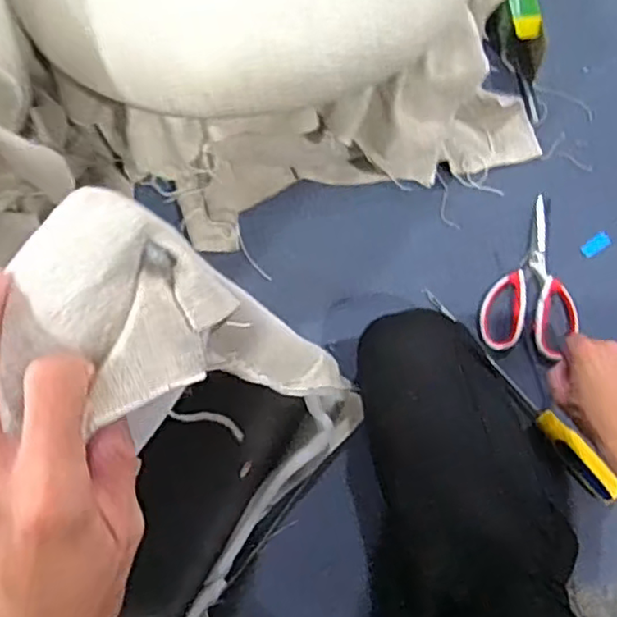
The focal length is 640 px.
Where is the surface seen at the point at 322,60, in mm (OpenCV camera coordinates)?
(14, -204, 534)

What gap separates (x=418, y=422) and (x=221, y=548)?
0.231m

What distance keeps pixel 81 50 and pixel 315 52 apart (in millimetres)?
203

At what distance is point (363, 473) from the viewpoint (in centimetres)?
67.9

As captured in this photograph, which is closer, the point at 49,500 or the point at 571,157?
the point at 49,500

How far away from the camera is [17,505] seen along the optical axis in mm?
226

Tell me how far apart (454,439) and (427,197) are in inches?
12.51

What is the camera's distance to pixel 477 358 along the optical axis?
58.5cm

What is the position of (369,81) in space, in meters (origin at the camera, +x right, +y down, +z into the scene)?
(0.058, -0.205, 0.582)

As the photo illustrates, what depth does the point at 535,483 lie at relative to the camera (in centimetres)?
56.5

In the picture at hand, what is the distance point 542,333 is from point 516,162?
8.36 inches

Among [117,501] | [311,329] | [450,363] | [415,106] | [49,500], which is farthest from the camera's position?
[311,329]

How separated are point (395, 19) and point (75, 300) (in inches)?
15.70

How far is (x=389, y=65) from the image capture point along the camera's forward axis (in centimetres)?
57.6

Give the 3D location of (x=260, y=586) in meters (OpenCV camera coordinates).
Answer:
(-0.046, 0.287, 0.660)

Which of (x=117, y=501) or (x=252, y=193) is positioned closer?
(x=117, y=501)

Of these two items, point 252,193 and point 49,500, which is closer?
point 49,500

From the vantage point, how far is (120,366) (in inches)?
10.31

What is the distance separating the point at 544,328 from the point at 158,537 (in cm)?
44.8

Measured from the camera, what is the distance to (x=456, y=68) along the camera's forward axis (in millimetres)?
622

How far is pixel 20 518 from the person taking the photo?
22.5 centimetres

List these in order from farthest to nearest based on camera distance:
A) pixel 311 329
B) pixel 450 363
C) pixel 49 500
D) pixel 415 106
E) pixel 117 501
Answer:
pixel 311 329 > pixel 415 106 > pixel 450 363 > pixel 117 501 > pixel 49 500

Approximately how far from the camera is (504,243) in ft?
2.360
